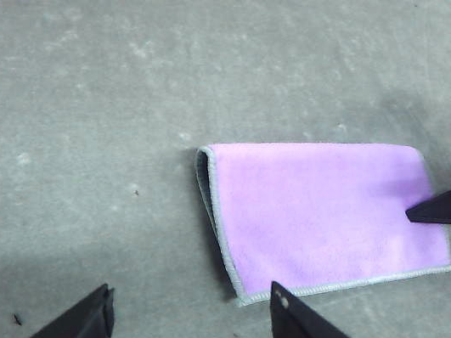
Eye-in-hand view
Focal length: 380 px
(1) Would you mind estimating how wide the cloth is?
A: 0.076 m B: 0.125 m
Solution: B
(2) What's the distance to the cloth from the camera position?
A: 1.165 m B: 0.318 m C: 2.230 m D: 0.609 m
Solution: B
